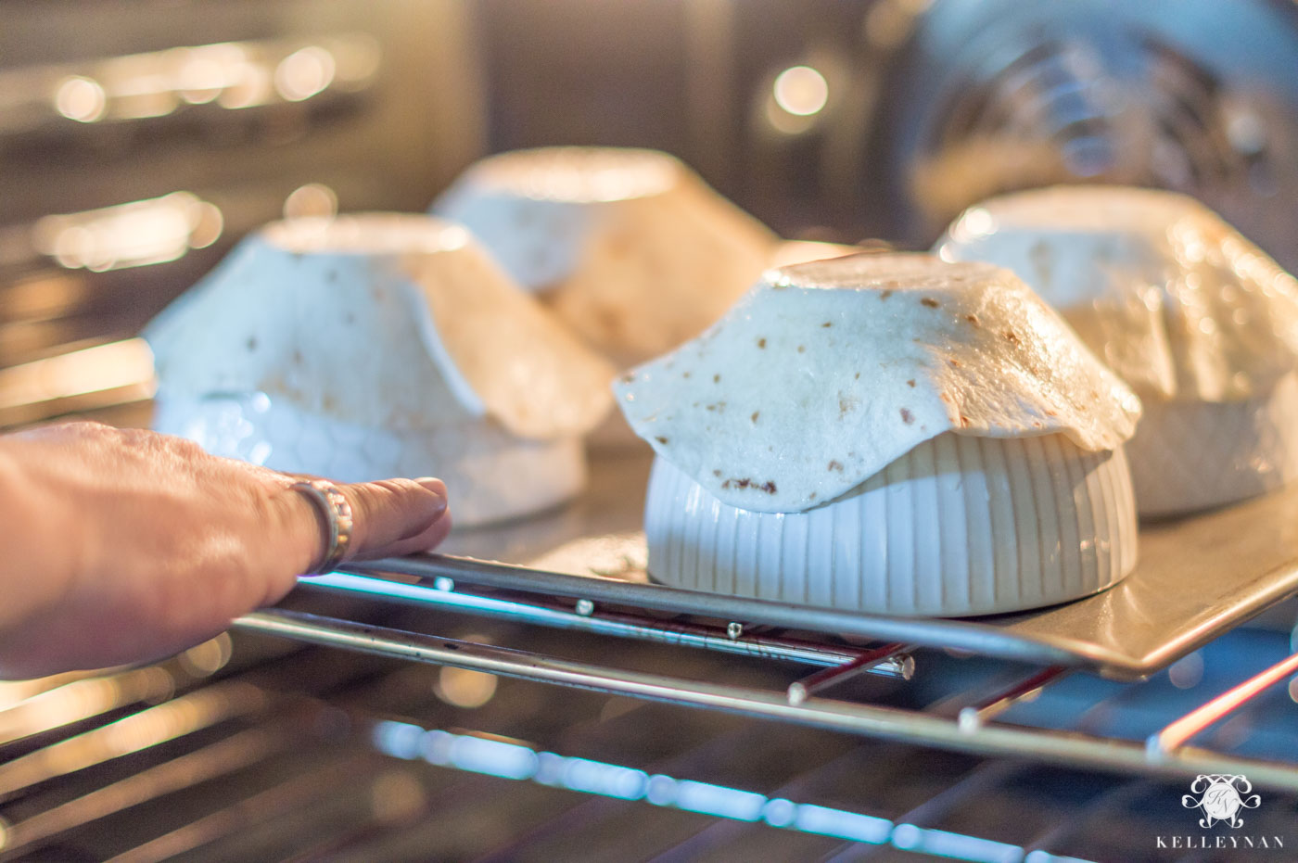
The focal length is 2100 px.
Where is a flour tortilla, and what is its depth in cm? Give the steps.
Position in the image: (867, 379)
Edges: (622, 406), (1089, 352)
Size in the image = sqrt((1089 - 622)^2 + (406 - 352)^2) = 470 px
Actual size ≈ 12.9 cm
Depth = focal length * actual size / size in the image = 2100 * 12.9 / 470 = 57.6 cm
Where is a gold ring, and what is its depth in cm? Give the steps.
Position in the image: (333, 521)
Edges: (321, 479), (337, 566)
Size in the image = sqrt((337 - 321)^2 + (566 - 479)^2) = 88 px
Actual size ≈ 2.3 cm
Depth = focal length * actual size / size in the image = 2100 * 2.3 / 88 = 54.9 cm
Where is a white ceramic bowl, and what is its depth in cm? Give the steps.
Position in the image: (914, 534)
Edges: (649, 549), (1132, 518)
Size in the image = sqrt((1132 - 649)^2 + (549 - 518)^2) = 484 px
Actual size ≈ 13.0 cm
Depth = focal length * actual size / size in the image = 2100 * 13.0 / 484 = 56.4 cm
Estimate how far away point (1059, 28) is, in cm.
82.8
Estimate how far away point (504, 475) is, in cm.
68.0
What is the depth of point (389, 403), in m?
0.662
